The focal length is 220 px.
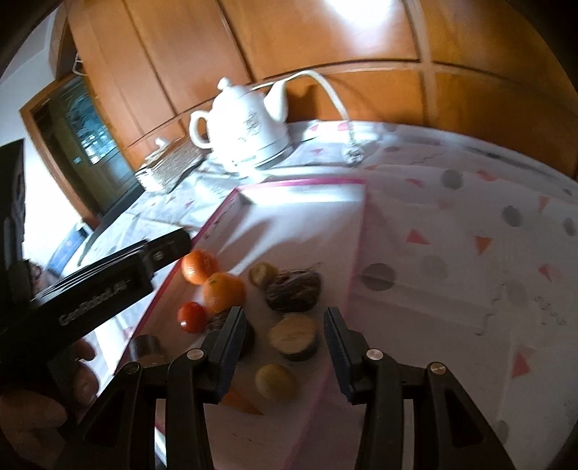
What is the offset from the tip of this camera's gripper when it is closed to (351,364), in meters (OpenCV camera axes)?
(0.023, 0.004, -0.059)

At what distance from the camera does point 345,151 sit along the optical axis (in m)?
0.321

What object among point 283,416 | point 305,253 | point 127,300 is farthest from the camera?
point 305,253

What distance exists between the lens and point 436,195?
0.749 feet

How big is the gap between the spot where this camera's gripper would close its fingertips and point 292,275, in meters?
0.045

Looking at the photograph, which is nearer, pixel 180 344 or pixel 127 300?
pixel 127 300

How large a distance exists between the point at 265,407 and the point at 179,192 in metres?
0.503

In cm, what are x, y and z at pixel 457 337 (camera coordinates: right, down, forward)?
(13.6, 6.7, 12.6)

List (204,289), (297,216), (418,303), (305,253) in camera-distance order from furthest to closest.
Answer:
1. (297,216)
2. (305,253)
3. (204,289)
4. (418,303)

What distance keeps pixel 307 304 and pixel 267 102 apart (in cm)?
36.3

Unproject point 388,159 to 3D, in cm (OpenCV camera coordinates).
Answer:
(16.7, -14.9, 30.8)

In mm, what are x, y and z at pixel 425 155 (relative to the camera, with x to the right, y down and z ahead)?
(233, -160, 287)

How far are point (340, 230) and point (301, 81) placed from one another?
370 millimetres

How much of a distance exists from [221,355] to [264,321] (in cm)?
11.3

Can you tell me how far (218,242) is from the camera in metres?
0.284

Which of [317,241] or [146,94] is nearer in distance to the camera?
[317,241]

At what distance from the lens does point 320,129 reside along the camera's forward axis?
40.2cm

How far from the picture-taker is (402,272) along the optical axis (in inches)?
7.07

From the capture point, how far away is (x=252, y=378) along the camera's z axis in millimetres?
154

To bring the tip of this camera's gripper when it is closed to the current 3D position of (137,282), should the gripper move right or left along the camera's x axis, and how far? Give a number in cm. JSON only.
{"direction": "left", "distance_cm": 6.5}

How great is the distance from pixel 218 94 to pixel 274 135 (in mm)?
309

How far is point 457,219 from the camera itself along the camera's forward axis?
199 millimetres

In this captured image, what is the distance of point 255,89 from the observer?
0.428m

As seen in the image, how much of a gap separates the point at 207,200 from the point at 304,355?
1.097ft

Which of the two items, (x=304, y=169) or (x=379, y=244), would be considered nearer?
(x=379, y=244)

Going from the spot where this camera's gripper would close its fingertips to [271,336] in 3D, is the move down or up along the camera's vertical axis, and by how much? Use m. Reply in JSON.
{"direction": "down", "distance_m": 0.023}

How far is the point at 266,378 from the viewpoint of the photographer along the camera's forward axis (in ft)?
0.435
